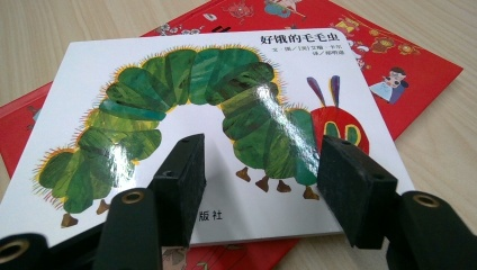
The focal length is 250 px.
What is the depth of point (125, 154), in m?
0.12
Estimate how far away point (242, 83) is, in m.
0.14
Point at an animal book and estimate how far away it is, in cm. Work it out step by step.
Position in the image: (266, 89)
Edge pixels: (25, 150), (386, 128)
Size in pixels = √((386 - 25)² + (150 - 128)²) = 362 px
Physical size ≈ 17.8 cm
Distance = focal length × physical size / size in pixels = 250 × 17.8 / 362 = 12.3 cm
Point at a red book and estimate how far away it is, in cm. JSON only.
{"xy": [406, 82], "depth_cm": 15.1}
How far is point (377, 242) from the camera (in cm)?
6.9
